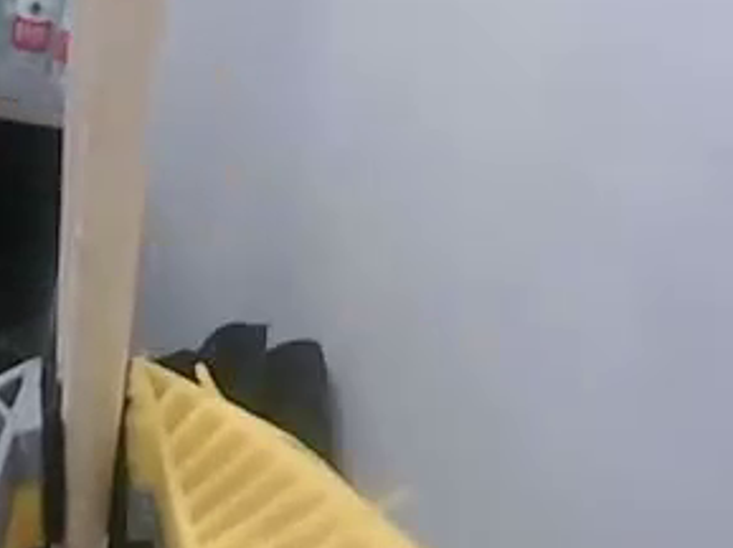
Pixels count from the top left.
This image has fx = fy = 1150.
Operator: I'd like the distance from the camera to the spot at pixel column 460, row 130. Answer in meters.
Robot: Looks like 0.964 m.
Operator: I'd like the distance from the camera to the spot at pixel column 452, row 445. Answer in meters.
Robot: Looks like 0.965 m.
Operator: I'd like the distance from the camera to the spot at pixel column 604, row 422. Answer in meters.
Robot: Looks like 0.810 m.
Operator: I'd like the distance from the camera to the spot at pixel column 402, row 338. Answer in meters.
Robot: Looks like 1.031 m.
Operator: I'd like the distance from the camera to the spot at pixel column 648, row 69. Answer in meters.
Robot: Looks like 0.784 m.
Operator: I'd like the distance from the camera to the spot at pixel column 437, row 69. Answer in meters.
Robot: Looks like 0.997 m.
